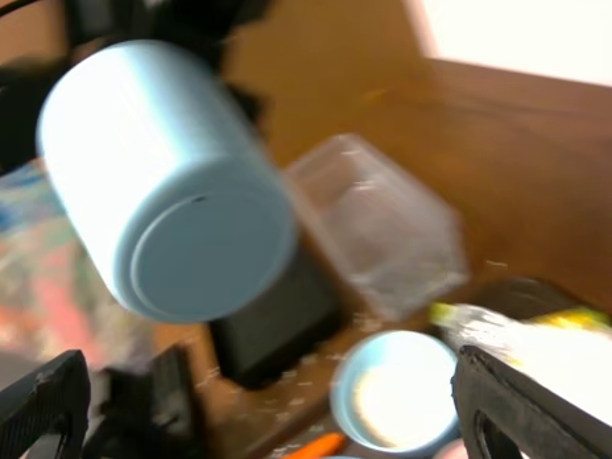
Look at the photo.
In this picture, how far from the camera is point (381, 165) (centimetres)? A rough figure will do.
62 centimetres
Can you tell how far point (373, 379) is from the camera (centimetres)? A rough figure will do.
46 centimetres
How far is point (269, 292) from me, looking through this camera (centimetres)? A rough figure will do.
67 centimetres
